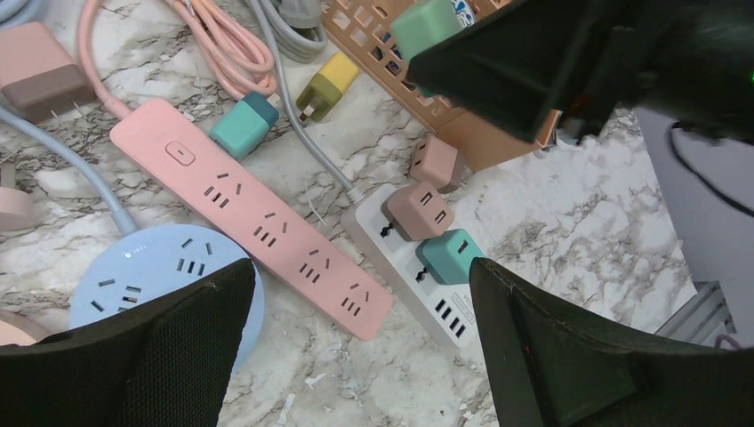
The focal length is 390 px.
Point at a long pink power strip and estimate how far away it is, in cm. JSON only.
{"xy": [158, 138], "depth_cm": 25.0}
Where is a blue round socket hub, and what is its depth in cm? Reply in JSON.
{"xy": [164, 257], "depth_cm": 24.0}
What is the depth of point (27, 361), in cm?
5.2
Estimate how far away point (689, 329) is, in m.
0.584
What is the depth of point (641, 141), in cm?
60.6
